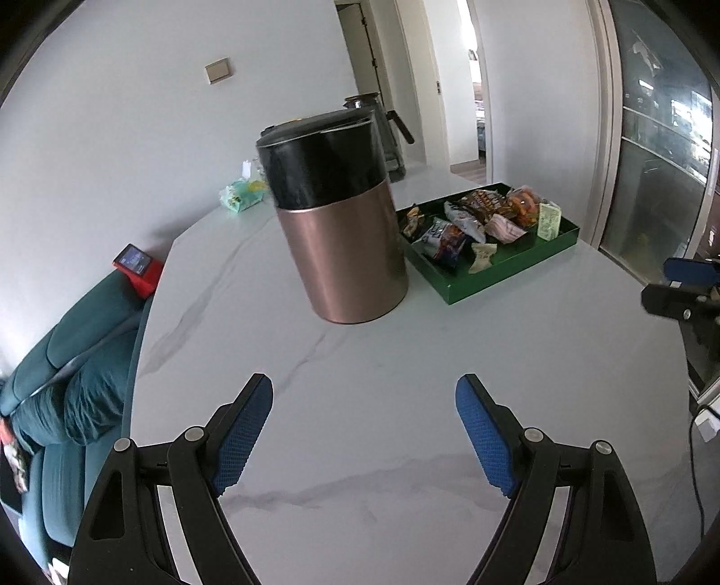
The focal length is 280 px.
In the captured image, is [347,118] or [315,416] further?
[315,416]

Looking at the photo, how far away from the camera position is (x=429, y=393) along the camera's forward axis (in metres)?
0.268

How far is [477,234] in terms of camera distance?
37.9cm

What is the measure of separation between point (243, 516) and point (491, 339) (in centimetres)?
33.6

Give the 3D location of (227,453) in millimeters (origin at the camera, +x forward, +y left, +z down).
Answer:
(70, 42, 48)

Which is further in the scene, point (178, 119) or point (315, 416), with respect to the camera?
point (178, 119)

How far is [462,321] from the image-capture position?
32.4cm

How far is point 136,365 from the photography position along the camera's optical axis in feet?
1.798

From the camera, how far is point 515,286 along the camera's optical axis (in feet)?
1.131

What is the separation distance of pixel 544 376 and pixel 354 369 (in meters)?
0.217

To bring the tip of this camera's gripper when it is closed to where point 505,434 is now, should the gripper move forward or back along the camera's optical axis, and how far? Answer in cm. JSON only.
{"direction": "back", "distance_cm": 5.9}

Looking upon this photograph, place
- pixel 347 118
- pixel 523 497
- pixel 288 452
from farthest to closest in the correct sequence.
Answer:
pixel 288 452 > pixel 347 118 > pixel 523 497

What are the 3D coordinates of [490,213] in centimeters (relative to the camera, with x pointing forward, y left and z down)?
(42.2, -22.3, -15.3)

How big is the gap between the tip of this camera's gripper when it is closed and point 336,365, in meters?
0.192

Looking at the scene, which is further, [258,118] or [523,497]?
[258,118]

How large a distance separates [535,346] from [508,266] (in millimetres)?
125

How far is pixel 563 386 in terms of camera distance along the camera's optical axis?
0.755 ft

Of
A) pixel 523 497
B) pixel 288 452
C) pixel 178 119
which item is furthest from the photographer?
pixel 178 119

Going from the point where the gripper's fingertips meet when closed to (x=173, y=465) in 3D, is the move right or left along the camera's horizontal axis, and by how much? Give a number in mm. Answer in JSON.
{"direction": "left", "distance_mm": 53}

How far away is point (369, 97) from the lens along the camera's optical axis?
0.532 meters

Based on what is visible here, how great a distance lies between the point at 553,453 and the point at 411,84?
8.003 feet

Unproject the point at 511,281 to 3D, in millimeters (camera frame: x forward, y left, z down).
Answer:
(353, -216, -30)

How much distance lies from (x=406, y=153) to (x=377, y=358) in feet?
7.419

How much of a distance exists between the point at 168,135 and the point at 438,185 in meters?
0.931

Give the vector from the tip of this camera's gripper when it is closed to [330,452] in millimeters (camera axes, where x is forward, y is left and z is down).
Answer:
(111, 30, 113)

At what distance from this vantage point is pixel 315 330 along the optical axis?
0.361m

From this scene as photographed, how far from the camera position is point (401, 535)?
0.172m
